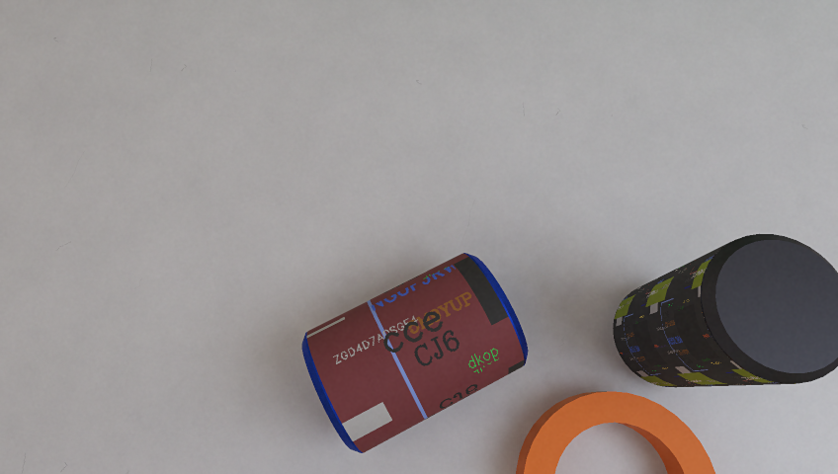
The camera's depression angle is 74 degrees.
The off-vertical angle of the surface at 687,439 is 90 degrees.
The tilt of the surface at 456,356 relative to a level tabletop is 26 degrees.
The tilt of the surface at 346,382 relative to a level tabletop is 2 degrees.
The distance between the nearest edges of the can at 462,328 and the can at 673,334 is 6.4 cm.
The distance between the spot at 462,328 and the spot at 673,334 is 10.4 cm.
